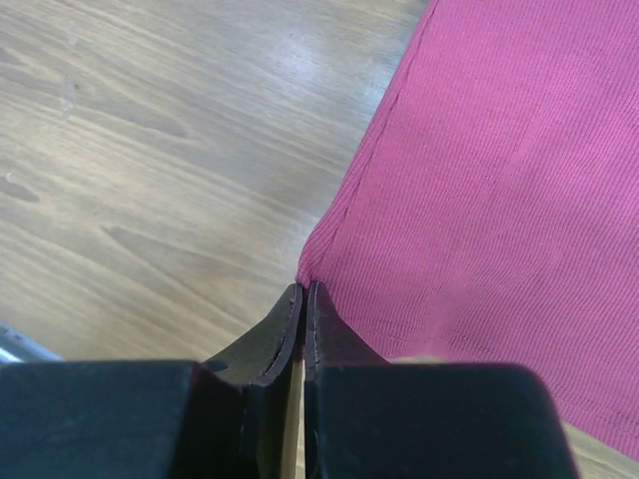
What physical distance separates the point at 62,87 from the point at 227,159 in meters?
0.109

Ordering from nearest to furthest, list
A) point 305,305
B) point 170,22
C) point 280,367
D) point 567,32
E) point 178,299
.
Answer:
point 280,367 → point 305,305 → point 567,32 → point 170,22 → point 178,299

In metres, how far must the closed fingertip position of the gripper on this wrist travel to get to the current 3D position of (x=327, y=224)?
0.042

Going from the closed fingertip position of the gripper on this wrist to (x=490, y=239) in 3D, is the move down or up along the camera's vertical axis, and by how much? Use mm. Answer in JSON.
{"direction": "up", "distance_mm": 20}

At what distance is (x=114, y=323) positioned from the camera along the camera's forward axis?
24.8 centimetres

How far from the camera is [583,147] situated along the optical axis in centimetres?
15.5

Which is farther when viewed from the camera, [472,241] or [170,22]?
[170,22]

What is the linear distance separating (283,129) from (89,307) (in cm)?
17.2

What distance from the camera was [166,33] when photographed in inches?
7.79

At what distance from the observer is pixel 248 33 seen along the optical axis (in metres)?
0.187

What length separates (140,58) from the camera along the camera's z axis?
0.670 feet

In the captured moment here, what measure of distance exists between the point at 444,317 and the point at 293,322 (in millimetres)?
97

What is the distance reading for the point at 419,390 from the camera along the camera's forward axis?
3.2cm

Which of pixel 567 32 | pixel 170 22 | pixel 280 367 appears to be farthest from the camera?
pixel 170 22

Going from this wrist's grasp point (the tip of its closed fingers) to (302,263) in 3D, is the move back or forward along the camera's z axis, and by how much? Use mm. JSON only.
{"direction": "forward", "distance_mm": 28}

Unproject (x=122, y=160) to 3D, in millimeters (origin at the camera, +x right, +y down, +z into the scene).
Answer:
(-112, -46, 220)

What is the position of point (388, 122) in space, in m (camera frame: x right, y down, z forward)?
(0.029, -0.052, 0.170)

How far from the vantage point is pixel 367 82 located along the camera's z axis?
0.178 meters

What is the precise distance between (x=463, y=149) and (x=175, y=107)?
0.477 feet

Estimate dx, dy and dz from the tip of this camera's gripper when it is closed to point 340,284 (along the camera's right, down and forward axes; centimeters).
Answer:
(1.4, 0.0, 2.9)

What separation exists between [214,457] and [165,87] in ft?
0.679

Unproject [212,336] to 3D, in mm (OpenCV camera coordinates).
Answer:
(-64, 55, 230)

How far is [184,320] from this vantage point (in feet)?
0.764

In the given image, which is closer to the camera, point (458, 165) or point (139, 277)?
point (458, 165)

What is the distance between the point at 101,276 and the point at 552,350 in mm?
249

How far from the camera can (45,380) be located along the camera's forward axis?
0.033m

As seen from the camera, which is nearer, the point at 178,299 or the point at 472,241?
the point at 472,241
